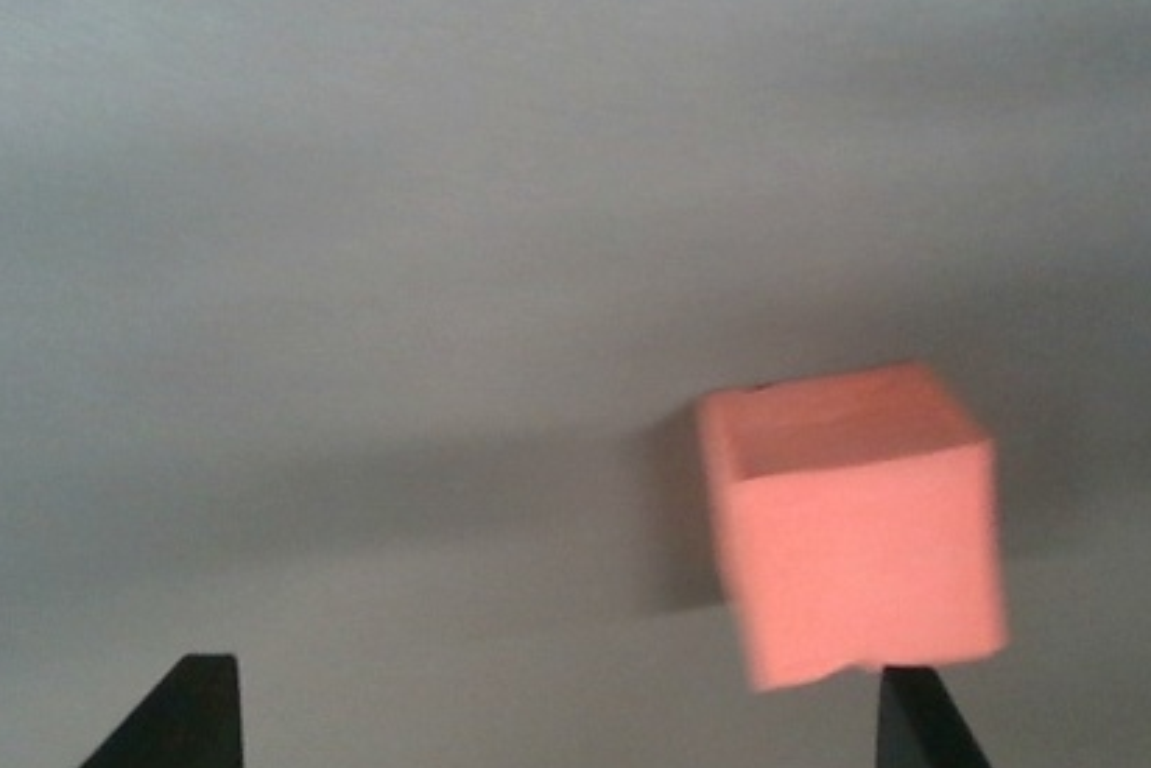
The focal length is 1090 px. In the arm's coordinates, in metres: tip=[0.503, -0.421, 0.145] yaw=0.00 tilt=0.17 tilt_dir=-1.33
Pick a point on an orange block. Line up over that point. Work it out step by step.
Orange block: at (847, 478)
Going straight down, the gripper lands at: (569, 404)
Gap right in the image ≈ 0.065 m
Gap up in the image ≈ 0.001 m
Image right, in the arm's axes = (cos(yaw), sin(yaw)) = (cos(0.00), sin(0.00)) = (1.000, 0.000)
Image up, in the arm's axes = (-sin(yaw), cos(yaw)) = (0.000, 1.000)
Move = gap right × image right + gap up × image up = 0.065 × (1.000, 0.000) + 0.001 × (0.000, 1.000) = (0.065, 0.001) m
New position = tip + move = (0.503, -0.421) + (0.065, 0.001) = (0.568, -0.420) m
Length of the move = √(0.065² + 0.001²) = 0.065 m
Lined up to begin with (within 0.02 m)? 0.065 ≥ 0.02, so no
